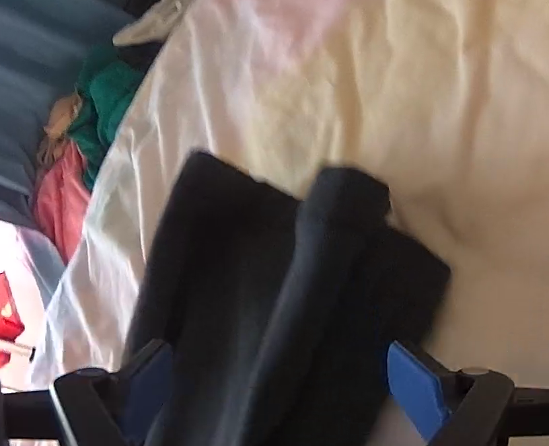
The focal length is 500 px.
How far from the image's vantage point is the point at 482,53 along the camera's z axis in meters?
0.241

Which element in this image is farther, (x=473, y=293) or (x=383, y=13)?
(x=383, y=13)

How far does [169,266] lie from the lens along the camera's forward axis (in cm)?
30.0

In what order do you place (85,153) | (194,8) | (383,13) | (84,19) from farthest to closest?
(84,19)
(85,153)
(194,8)
(383,13)

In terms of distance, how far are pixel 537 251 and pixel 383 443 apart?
106 millimetres

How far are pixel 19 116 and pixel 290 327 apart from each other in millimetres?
1529

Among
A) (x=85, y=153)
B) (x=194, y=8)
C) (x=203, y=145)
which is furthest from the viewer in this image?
(x=85, y=153)

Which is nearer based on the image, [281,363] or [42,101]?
[281,363]

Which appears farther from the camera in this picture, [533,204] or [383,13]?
[383,13]

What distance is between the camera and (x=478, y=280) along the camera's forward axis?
0.666ft

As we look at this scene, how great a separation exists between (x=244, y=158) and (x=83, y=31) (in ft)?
4.481

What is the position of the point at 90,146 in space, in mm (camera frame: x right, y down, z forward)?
(-459, -192, 1185)

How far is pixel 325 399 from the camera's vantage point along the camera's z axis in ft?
0.685

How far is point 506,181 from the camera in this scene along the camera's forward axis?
207 millimetres

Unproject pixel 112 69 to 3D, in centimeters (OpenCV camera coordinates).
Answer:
(-38.0, -36.0, 109.5)

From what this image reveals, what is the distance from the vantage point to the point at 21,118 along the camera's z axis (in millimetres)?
1435

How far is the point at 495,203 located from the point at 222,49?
14.66 inches

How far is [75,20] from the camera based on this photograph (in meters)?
1.451

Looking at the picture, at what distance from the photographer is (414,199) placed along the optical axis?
0.823 ft

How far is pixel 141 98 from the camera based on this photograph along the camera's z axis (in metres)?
0.632

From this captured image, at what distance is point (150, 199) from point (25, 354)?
3.491 ft

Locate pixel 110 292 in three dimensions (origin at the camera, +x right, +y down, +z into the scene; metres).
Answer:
(-0.172, 0.072, 0.501)

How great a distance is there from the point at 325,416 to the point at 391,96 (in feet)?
0.615
